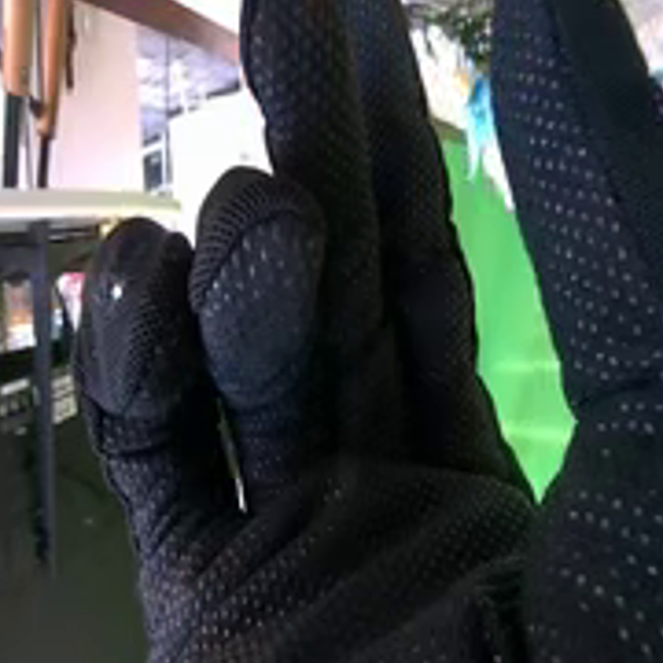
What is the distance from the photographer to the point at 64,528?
0.550 m

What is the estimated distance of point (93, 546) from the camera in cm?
56.6

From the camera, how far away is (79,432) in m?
0.569

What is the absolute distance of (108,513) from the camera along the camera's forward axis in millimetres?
579
